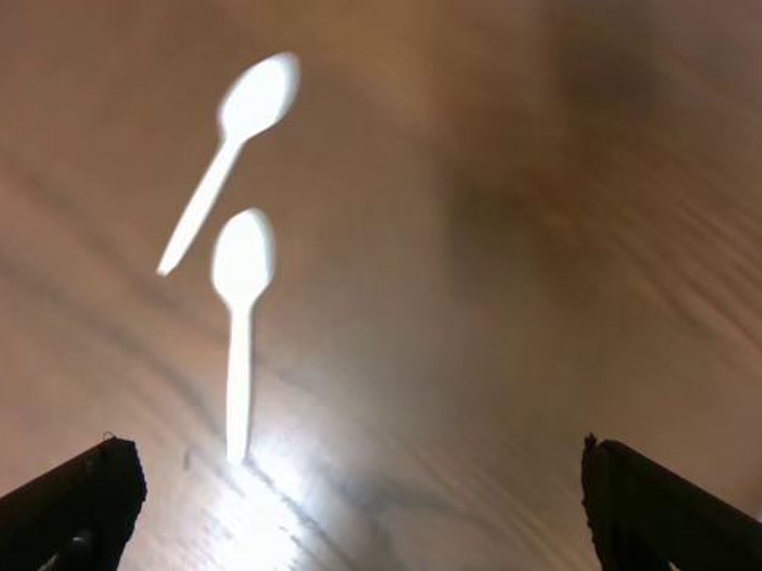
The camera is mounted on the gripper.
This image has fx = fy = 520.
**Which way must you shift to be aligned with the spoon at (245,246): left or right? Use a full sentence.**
The spoon at (245,246) is positioned to the gripper's left.

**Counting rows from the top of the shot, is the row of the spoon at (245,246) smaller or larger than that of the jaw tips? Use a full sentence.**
The row number is smaller for the spoon at (245,246).

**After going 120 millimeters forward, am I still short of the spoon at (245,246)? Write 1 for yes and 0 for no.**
1

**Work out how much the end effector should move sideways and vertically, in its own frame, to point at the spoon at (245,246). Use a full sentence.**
Aligning the claw with the spoon at (245,246) in gripper coordinates takes 77 millimeters left and 60 millimeters down.

